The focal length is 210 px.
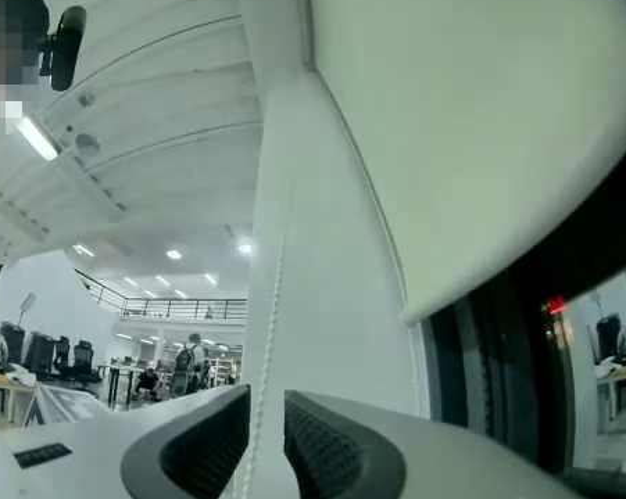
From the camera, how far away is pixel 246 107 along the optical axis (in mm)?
1291

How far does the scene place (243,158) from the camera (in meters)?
1.637

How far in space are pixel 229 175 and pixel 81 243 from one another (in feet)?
7.749

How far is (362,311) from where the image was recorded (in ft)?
0.884

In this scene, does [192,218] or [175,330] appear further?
[175,330]

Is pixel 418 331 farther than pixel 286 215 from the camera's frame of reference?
No

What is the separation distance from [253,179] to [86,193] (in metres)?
1.693

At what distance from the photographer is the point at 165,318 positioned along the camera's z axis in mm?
3272

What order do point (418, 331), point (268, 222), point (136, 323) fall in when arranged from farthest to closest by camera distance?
point (136, 323) > point (268, 222) > point (418, 331)

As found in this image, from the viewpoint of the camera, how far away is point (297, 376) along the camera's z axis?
22.1 centimetres

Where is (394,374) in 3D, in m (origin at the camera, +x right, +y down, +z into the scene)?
(0.105, 0.147, 0.224)

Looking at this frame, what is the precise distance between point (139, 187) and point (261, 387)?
2.291 meters

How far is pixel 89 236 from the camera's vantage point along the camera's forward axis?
1702 mm

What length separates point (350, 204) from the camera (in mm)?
374

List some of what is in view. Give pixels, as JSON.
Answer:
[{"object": "chain", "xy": [267, 362]}]

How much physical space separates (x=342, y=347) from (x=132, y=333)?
4.906 meters

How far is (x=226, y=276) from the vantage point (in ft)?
10.964

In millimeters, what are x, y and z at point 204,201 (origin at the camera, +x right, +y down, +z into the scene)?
(-1029, -499, 1872)
